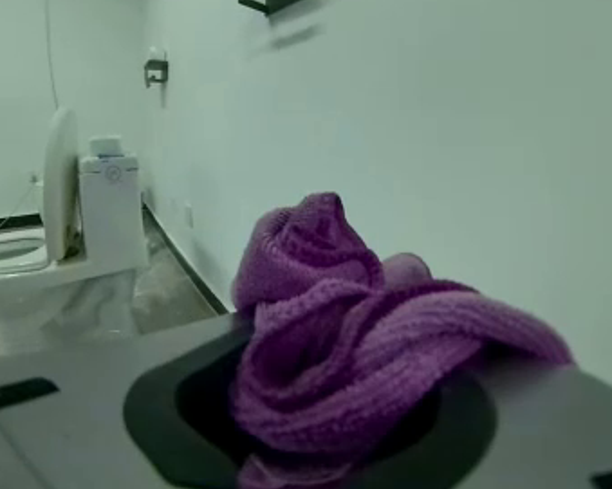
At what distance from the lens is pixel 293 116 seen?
0.515 m

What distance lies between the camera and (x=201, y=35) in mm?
773

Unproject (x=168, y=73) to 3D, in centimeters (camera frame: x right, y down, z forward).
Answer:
(-73.1, -85.5, 113.7)

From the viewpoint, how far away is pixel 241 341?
0.273 feet

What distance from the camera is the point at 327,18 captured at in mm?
376

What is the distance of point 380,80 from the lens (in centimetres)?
35.1

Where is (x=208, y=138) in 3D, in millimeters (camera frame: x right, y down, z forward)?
(-346, -361, 870)

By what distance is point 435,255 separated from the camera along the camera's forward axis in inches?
14.87

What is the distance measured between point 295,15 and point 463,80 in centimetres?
38.2

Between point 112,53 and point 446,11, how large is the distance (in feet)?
8.695

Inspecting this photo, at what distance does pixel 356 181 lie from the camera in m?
0.445

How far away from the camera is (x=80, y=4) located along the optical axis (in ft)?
4.262

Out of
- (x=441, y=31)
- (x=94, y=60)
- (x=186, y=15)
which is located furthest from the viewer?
(x=94, y=60)

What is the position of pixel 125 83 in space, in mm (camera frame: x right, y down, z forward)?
(-1588, -1297, 1815)

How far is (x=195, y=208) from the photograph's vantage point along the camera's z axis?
1.119m

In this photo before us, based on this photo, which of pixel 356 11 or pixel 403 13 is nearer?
pixel 403 13

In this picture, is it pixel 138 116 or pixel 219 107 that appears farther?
pixel 138 116

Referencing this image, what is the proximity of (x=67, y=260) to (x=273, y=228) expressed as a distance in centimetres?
86.7

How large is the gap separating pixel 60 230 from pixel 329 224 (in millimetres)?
832

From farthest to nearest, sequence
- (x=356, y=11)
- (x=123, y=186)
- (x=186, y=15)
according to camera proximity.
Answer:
(x=186, y=15) → (x=123, y=186) → (x=356, y=11)

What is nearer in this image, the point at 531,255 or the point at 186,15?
the point at 531,255

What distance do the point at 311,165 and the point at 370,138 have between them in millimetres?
152

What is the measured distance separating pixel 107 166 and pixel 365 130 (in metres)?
0.678
